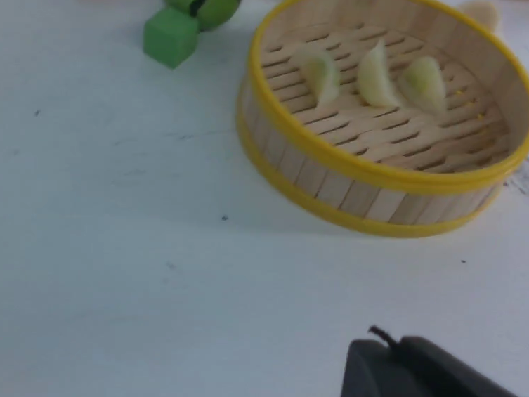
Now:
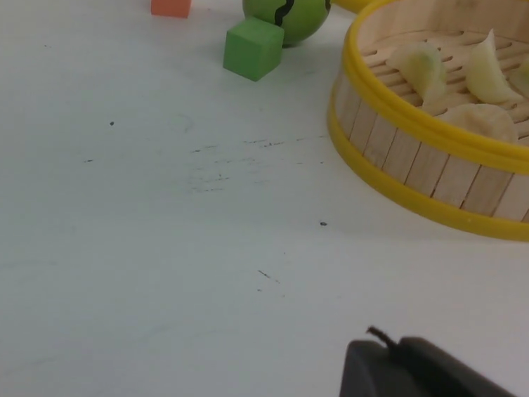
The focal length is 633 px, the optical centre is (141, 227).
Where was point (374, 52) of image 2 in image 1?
[279, 47]
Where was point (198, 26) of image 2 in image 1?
[120, 2]
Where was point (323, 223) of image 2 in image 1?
[224, 217]
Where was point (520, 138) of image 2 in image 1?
[397, 142]
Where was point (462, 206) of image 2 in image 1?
[340, 208]
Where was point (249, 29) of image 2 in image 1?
[165, 21]
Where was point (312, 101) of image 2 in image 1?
[224, 92]
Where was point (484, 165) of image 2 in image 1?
[357, 179]
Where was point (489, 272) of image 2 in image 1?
[357, 267]
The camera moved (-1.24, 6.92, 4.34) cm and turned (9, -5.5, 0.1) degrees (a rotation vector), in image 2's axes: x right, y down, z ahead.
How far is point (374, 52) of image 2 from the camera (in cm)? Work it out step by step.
Match in image 1: (279, 47)
Lens distortion: small
Without the rotation = (279, 47) rotated by (-9, 5.5, -0.1) degrees = (339, 147)
Parallax in y = 147 − 52 = 95 px
Pixels from centre = 147 − 227 = -80 px
Depth = (focal length × move down − pixels from centre × move ahead) / parallax = (633 × 6.92 − (-80) × 4.34) / 95 = (4380.36 − (-347.2)) / 95 = 4727.56 / 95 = 49.8 cm
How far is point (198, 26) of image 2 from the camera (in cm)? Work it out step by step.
Match in image 1: (120, 2)
Lens distortion: small
Without the rotation = (120, 2) rotated by (-9, 5.5, -0.1) degrees = (180, 109)
Parallax in y = 109 − 26 = 83 px
Pixels from centre = 109 − 227 = -118 px
Depth = (focal length × move down − pixels from centre × move ahead) / parallax = (633 × 6.92 − (-118) × 4.34) / 83 = (4380.36 − (-512.12)) / 83 = 4892.48 / 83 = 58.9 cm
